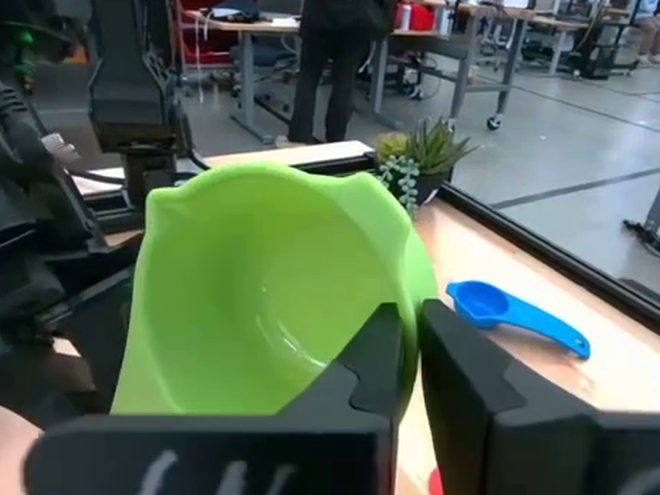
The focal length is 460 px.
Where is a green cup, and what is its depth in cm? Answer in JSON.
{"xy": [281, 247], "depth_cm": 14.0}
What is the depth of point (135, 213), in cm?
49.7
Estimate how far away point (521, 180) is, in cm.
297.0
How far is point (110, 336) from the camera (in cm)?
17.3
